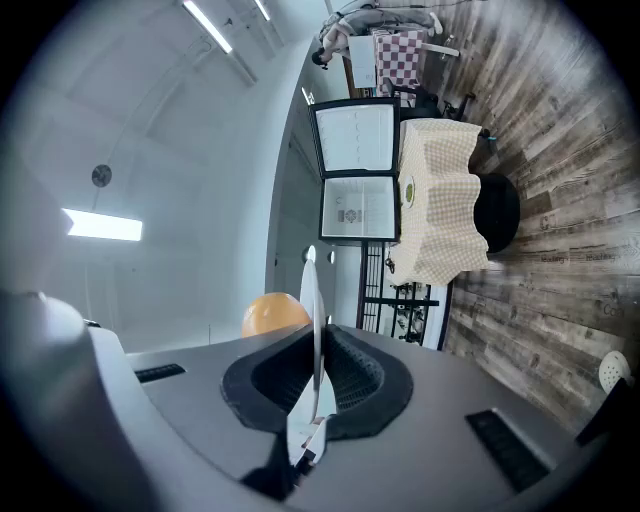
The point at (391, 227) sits 81.8 cm from the camera.
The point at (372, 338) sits 8.0 cm from the camera.
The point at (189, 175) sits 184.8 cm from the camera.
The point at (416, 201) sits 55.5 cm from the camera.
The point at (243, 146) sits 209.9 cm from the camera.
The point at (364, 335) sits 8.5 cm from the camera.
